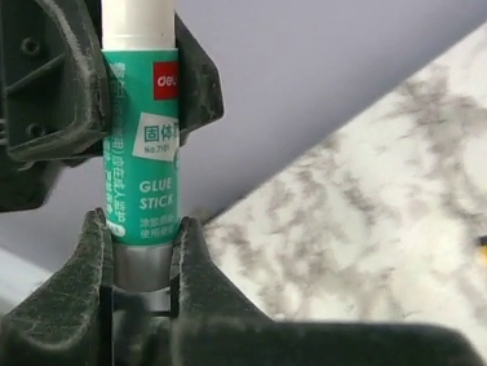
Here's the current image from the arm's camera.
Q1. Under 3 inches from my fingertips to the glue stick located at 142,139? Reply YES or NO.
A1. YES

